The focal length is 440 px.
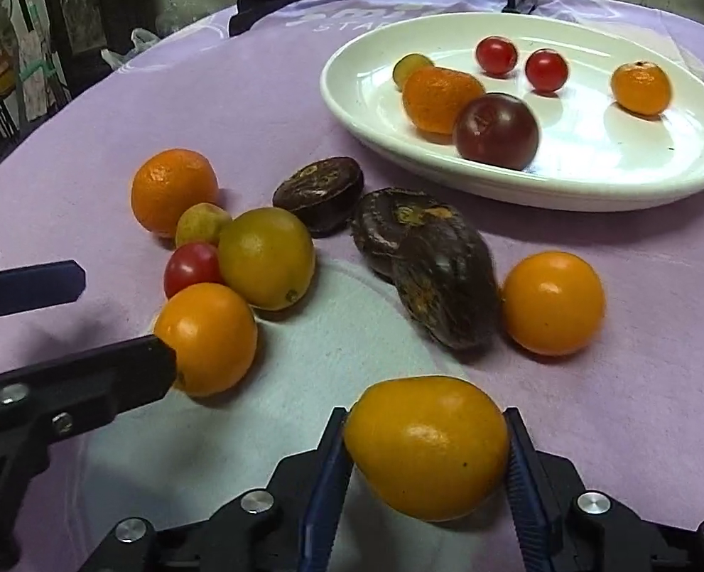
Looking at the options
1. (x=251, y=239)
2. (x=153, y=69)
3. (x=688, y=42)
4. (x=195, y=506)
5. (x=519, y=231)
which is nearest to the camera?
(x=195, y=506)

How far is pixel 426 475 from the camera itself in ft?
0.287

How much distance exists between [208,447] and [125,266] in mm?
120

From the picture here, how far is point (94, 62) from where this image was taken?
1318 mm

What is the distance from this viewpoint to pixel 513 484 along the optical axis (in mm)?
88

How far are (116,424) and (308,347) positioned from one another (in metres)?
0.086

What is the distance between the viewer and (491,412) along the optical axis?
0.096 meters

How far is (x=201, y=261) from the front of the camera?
168 mm

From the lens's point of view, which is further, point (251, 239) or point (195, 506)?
point (251, 239)

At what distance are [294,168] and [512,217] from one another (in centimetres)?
11.9

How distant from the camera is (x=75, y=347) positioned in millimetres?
182

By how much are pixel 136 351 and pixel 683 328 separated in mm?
185

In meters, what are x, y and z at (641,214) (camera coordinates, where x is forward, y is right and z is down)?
(0.174, 0.136, -0.037)

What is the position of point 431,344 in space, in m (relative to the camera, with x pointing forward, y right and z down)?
(0.150, 0.028, 0.020)

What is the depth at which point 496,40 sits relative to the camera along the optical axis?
0.257m

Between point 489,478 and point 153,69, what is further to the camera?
point 153,69

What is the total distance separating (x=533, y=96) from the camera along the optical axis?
0.249 meters

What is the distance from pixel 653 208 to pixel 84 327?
287mm

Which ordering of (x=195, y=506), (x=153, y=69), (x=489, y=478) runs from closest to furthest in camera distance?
(x=489, y=478) → (x=195, y=506) → (x=153, y=69)

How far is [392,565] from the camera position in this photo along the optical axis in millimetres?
105

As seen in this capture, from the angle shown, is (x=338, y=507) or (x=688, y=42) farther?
(x=688, y=42)

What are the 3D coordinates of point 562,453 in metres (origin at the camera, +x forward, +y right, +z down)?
(0.115, 0.063, 0.051)

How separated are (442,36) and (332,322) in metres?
0.261
